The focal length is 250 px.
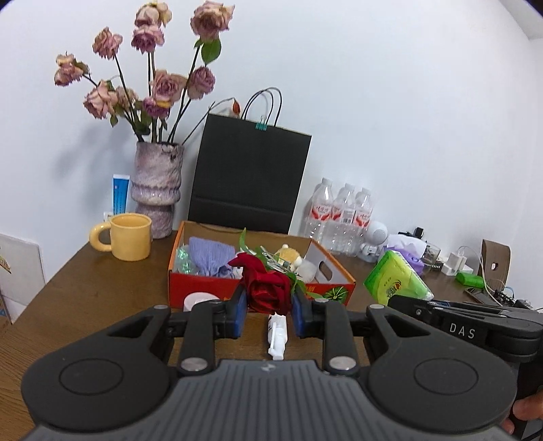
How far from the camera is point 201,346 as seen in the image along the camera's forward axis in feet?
0.222

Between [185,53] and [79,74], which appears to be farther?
[185,53]

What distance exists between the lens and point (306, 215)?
0.781 metres

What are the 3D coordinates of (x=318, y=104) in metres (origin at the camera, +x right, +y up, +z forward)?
(0.145, 0.362, 0.671)

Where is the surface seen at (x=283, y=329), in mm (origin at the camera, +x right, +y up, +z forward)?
(22, -151, 356)

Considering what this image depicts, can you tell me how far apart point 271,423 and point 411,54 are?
103.2cm

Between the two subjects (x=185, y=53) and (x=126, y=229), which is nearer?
(x=126, y=229)

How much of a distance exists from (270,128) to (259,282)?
1.661 ft

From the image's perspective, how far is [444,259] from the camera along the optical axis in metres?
0.887

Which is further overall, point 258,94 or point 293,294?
point 258,94

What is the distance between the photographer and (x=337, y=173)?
75.3cm

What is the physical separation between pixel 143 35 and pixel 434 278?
1061 mm

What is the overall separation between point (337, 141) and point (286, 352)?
2.001 ft

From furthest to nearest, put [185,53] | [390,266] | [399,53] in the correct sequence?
[399,53]
[185,53]
[390,266]

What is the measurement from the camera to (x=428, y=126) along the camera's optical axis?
29.38 inches

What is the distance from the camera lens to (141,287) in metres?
0.410

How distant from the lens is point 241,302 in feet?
0.380

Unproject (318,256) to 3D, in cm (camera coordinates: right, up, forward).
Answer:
(12.0, -7.0, 61.2)

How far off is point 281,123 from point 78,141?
24.44 inches

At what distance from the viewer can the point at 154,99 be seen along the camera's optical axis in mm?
413

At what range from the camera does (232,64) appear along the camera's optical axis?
591mm

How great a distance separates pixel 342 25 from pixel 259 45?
0.945 feet

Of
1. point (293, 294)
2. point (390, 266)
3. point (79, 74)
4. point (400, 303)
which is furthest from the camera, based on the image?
point (79, 74)
